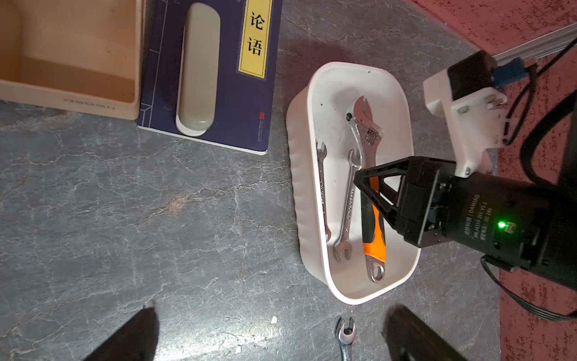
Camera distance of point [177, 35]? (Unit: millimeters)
229 millimetres
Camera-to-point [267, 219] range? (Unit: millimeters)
282 millimetres
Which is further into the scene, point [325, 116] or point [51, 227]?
point [325, 116]
